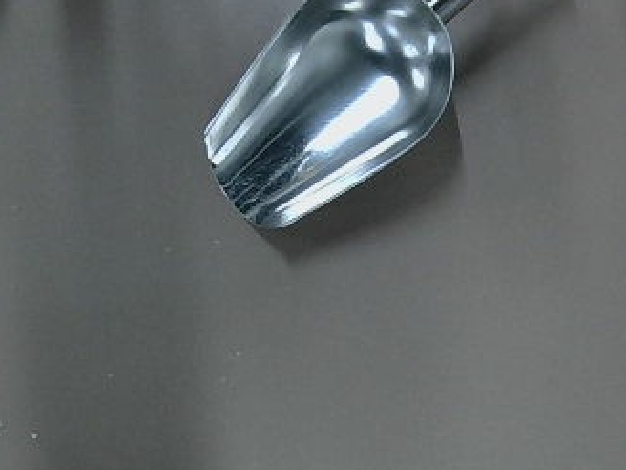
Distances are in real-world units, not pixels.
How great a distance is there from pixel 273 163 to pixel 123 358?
0.134 meters

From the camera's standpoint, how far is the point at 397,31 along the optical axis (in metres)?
0.472

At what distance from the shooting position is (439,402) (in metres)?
0.466

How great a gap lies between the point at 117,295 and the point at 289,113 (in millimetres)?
137

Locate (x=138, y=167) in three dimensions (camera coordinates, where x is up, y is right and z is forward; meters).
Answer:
(0.037, -0.097, 0.505)

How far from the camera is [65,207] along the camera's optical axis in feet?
1.655

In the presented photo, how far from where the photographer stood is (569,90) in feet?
1.618

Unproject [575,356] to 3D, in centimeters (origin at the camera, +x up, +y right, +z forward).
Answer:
(-6.5, 14.1, 46.4)

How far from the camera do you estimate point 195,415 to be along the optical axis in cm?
47.6

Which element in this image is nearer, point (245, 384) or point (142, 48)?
point (245, 384)

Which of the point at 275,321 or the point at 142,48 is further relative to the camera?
the point at 142,48

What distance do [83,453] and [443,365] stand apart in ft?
0.654

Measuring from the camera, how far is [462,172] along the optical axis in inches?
19.26

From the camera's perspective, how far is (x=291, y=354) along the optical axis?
0.478m

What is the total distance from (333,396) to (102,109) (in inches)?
8.16

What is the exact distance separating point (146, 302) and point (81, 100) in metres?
0.122

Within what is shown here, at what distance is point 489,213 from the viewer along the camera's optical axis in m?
0.484

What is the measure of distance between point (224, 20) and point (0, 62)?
129 mm

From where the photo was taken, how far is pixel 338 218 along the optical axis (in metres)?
0.490

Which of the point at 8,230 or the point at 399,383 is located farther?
the point at 8,230

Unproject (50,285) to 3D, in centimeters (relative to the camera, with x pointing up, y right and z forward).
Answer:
(-2.8, -14.4, 49.7)
